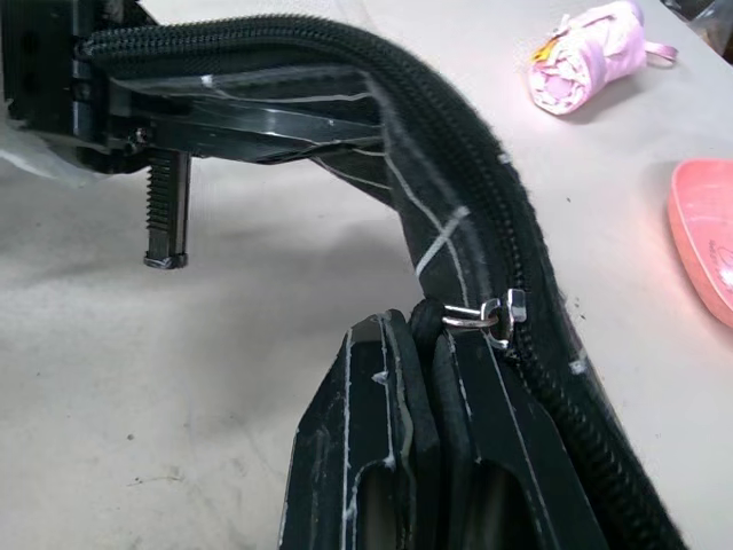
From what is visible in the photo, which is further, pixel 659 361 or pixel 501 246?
pixel 659 361

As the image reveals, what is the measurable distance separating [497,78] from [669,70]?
188 millimetres

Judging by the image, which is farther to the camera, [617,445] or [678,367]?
[678,367]

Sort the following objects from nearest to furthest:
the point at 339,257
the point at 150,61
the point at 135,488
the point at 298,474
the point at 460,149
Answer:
the point at 298,474, the point at 460,149, the point at 150,61, the point at 135,488, the point at 339,257

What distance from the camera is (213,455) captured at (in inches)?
7.55

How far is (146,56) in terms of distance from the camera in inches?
4.05

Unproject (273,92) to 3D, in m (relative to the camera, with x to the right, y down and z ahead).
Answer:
(-0.019, -0.040, 0.098)

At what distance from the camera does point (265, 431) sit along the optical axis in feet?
0.657

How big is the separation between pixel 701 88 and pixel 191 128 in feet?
1.581

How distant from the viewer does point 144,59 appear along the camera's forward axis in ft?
0.340

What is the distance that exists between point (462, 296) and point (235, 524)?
152 millimetres

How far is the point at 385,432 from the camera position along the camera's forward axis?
6.1cm

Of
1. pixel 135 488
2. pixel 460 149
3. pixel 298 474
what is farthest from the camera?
pixel 135 488

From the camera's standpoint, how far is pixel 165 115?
0.406 feet

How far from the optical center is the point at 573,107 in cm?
34.2

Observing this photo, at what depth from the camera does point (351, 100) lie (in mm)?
96

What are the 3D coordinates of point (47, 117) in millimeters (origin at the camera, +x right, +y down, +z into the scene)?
(-79, -40, 112)

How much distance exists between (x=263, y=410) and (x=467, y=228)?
0.154 meters

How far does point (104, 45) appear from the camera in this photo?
10.5cm

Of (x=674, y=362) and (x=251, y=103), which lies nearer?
(x=251, y=103)

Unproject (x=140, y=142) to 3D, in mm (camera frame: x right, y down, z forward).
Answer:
(-63, -38, 127)

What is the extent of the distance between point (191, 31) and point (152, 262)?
0.296 feet
